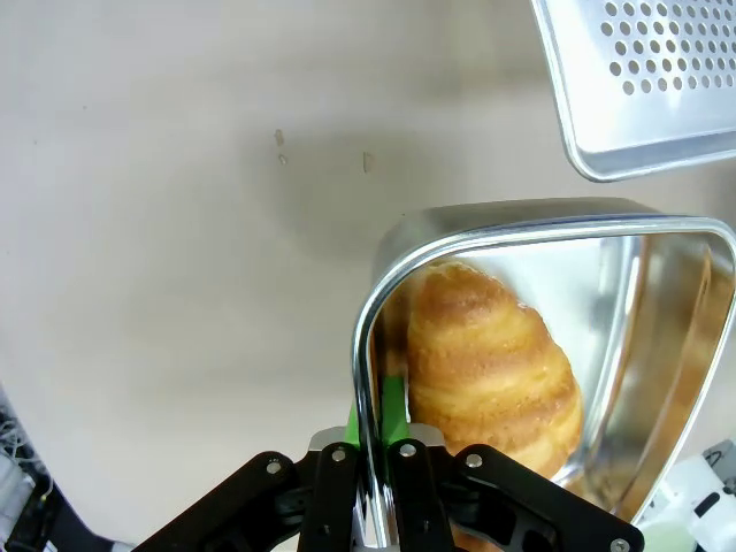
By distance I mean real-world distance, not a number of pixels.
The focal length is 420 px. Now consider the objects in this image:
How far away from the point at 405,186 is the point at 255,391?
19.7 cm

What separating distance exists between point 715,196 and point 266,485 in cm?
44.3

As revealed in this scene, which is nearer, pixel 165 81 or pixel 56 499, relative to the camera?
pixel 165 81

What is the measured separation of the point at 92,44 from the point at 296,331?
260 millimetres

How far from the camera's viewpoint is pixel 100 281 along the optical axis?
0.272 meters

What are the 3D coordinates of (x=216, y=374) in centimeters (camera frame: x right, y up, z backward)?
(-12.0, -7.3, -31.1)

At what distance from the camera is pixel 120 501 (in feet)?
1.198

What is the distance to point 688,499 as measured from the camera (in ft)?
1.801

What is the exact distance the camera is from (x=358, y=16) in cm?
22.8

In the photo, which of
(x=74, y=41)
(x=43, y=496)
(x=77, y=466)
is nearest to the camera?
(x=74, y=41)

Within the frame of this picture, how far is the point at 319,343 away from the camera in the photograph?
0.309 metres

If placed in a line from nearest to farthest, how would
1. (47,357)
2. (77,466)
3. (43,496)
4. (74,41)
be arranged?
(74,41), (47,357), (77,466), (43,496)

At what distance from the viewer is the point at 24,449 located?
3.934 feet

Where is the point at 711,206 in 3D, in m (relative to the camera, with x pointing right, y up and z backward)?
(0.335, 0.074, -0.307)

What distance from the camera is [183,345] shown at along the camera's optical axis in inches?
11.78

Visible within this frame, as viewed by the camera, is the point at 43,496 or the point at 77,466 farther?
the point at 43,496

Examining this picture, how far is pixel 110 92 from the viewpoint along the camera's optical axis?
8.83 inches

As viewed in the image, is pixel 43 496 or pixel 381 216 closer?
pixel 381 216

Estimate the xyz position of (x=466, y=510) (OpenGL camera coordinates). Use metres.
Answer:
(0.024, -0.057, -0.092)

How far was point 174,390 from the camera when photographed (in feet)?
1.031

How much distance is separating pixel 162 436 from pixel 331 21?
36.2 cm

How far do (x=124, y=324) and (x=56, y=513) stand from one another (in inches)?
59.58

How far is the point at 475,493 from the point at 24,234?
13.78 inches
